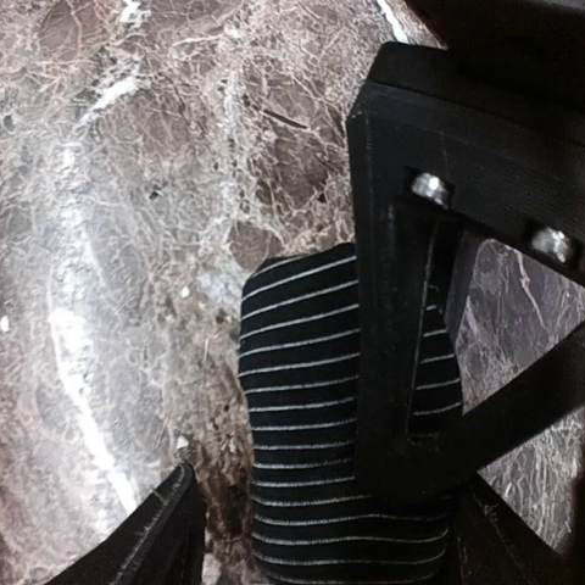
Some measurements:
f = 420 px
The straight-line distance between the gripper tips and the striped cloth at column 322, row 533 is 1 centimetre.
